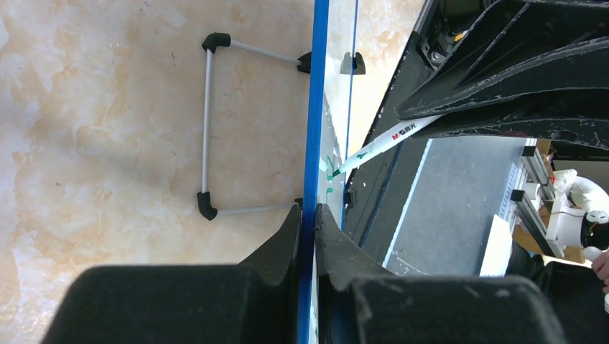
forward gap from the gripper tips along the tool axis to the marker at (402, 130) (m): 0.052
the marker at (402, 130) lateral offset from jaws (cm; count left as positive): -5.3
